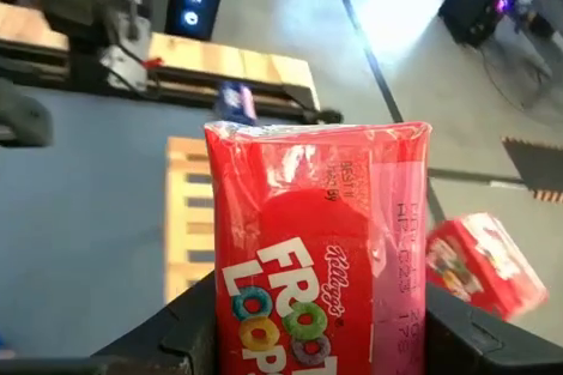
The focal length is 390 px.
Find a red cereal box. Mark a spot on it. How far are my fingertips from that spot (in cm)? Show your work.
Where the fingertips would meet: at (315, 278), depth ≈ 10.9 cm
Red cereal box: at (320, 185), depth ≈ 7.2 cm
Forward = object depth - fingertip depth = 7.2 - 10.9 = -3.7 cm
Right of the fingertips ≈ -0.3 cm
Down from the fingertips ≈ -2.4 cm
Straight-line distance = √(forward² + right² + down²) = √((-3.7)² + (-0.3)² + (-2.4)²) = 4.4 cm
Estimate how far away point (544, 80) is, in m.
3.185
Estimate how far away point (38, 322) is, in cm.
41.1
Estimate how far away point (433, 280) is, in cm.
28.6
